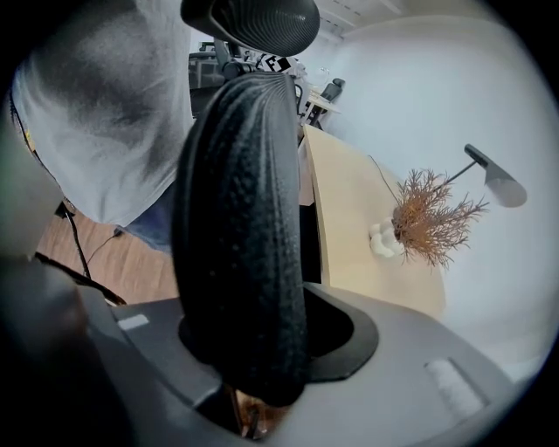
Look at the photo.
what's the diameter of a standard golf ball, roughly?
About 43 mm.
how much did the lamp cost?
Can't tell, the photo doesn't show a price for the lamp.
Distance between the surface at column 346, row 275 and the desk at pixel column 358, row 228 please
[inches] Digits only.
6.0
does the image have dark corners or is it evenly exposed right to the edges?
The corners go dark, with a rounded fisheye-style vignette around the view.
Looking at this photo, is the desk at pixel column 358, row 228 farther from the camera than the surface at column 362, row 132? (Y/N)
N
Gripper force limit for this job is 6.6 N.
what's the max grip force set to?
It's set to 6.6 N.
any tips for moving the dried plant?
Hold it gently by its white vase and keep the gripper off the twigs, as they look brittle.
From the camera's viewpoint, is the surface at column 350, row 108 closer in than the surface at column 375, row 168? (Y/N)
N
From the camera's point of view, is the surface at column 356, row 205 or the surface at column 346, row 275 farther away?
surface at column 356, row 205
